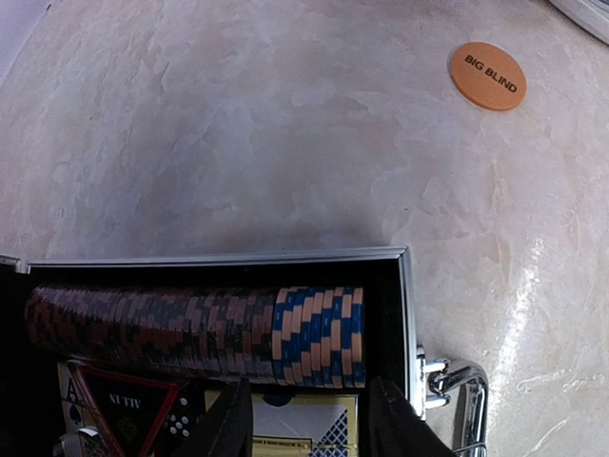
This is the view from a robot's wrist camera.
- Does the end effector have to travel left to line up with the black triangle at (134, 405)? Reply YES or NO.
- YES
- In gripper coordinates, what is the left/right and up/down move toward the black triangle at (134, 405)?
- left: 7.9 cm / down: 4.0 cm
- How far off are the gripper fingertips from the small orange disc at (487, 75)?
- about 18.6 cm
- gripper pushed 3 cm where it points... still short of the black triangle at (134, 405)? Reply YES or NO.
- NO
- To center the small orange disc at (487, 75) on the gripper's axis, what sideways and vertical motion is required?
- right: 10.4 cm / up: 9.6 cm
